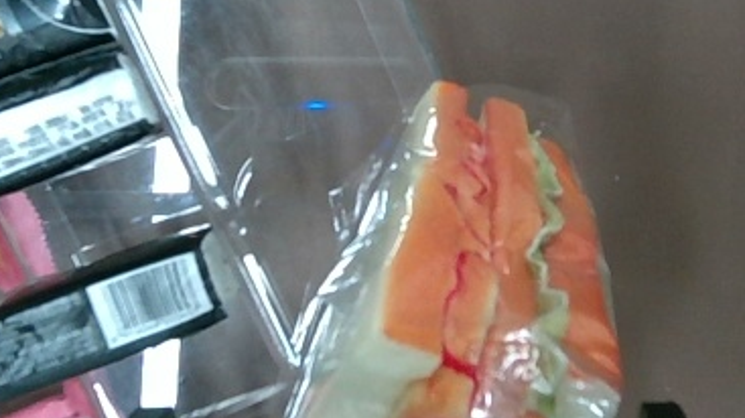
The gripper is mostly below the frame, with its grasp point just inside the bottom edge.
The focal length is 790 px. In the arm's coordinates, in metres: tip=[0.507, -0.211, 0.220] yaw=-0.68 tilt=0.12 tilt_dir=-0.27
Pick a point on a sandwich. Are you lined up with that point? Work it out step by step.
Sandwich: pixel (469, 345)
Going straight down, the gripper lands at: (416, 411)
Gap right in the picture ≈ 0.008 m
Gap up in the picture ≈ 0.021 m
Picture right, in the arm's axes = (cos(yaw), sin(yaw)) = (cos(-0.68), sin(-0.68)) = (0.778, -0.629)
Picture up, in the arm's axes = (-sin(yaw), cos(yaw)) = (0.629, 0.778)
Move = gap right × picture right + gap up × picture up = 0.008 × (0.778, -0.629) + 0.021 × (0.629, 0.778) = (0.019, 0.011) m
Goal = tip + move = (0.507, -0.211) + (0.019, 0.011) = (0.526, -0.200) m
Length of the move = √(0.019² + 0.011²) = 0.022 m
Lined up (within 0.02 m)? 0.022 ≥ 0.02, so no
